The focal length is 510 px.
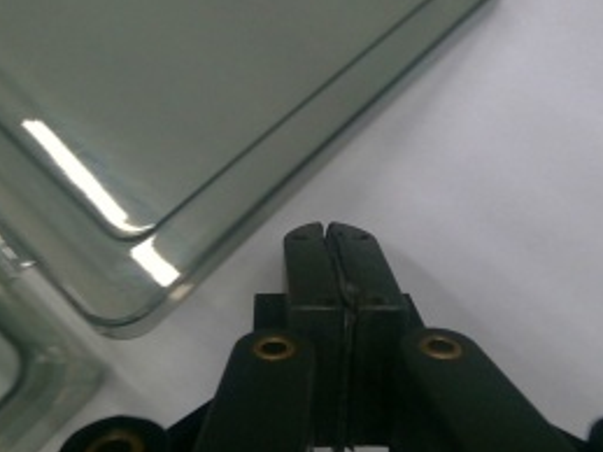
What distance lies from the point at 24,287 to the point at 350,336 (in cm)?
7.3

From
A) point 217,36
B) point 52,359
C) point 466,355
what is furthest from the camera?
point 217,36

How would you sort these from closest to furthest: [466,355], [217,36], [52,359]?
[466,355] → [52,359] → [217,36]

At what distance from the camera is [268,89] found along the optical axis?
125 millimetres

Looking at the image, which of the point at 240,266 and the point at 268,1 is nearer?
the point at 240,266

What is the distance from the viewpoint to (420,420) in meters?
0.065

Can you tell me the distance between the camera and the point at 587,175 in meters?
0.127

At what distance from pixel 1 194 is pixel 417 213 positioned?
9.5cm

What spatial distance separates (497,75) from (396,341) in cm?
8.6

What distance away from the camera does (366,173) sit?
0.122 meters

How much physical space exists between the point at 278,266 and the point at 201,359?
1.03 inches

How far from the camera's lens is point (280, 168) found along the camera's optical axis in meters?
0.120

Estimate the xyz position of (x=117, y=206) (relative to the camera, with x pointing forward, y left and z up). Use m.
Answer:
(0.112, 0.041, 0.004)

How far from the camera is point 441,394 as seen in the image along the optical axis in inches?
2.45

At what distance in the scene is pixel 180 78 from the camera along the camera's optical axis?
0.408ft

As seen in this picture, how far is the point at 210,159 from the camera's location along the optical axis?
0.387 ft

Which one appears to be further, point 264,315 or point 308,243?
point 308,243

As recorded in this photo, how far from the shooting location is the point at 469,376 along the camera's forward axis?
66mm

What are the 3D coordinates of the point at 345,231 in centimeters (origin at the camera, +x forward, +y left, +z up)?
(11.8, -1.0, -0.1)

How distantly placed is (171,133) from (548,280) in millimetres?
94

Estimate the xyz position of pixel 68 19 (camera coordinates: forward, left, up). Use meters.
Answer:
(0.126, 0.059, 0.052)

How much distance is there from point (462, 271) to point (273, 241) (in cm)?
4.4
